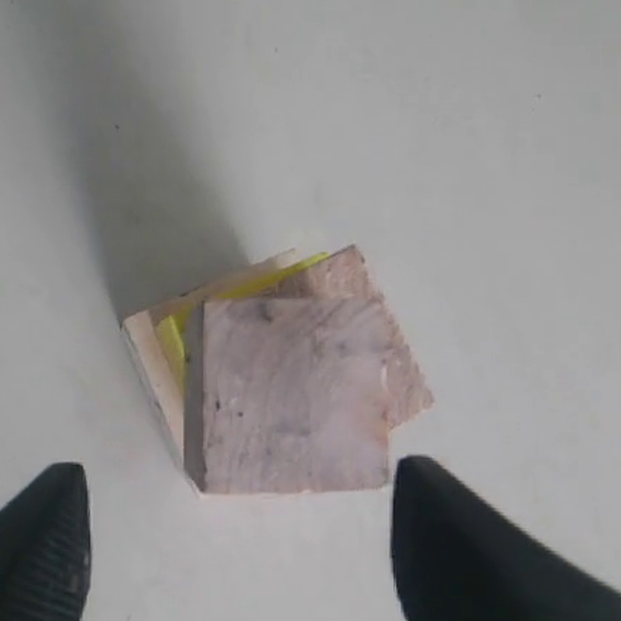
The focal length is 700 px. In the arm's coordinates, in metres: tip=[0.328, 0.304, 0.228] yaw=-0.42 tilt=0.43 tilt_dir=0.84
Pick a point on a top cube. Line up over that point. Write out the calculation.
Top cube: at (292, 394)
Spot straight below the gripper: (224, 489)
Error right in the picture ≈ 0.014 m
Error up in the picture ≈ 0.018 m
Picture right, in the arm's axes = (cos(yaw), sin(yaw)) = (cos(-0.42), sin(-0.42)) = (0.913, -0.408)
Picture up, in the arm's axes = (-sin(yaw), cos(yaw)) = (0.408, 0.913)
Move = error right × picture right + error up × picture up = 0.014 × (0.913, -0.408) + 0.018 × (0.408, 0.913) = (0.020, 0.011) m
New position = tip + move = (0.328, 0.304) + (0.020, 0.011) = (0.348, 0.315) m
Length of the move = √(0.020² + 0.011²) = 0.023 m
Lined up before moving (within 0.02 m)? 0.023 ≥ 0.02, so no
